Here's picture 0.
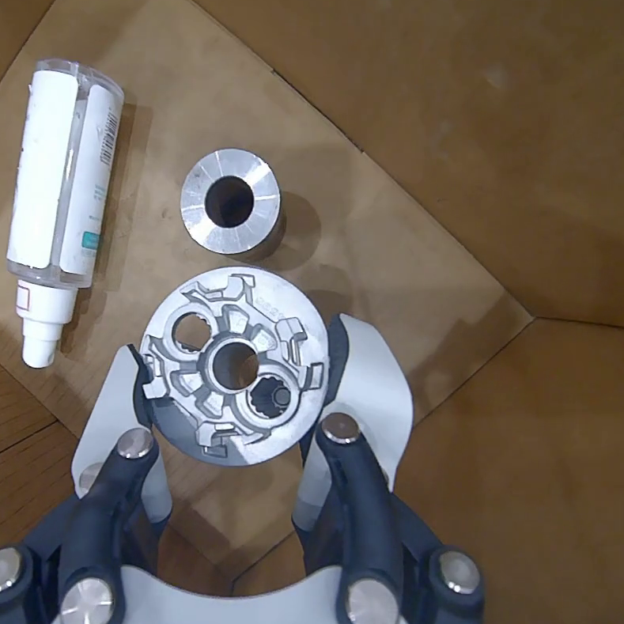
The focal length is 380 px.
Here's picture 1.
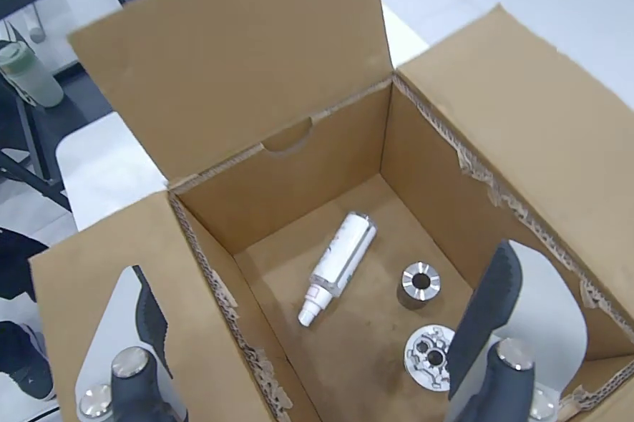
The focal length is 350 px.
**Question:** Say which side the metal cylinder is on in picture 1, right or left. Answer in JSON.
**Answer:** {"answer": "right"}

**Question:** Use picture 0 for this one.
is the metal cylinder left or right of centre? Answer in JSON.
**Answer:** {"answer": "left"}

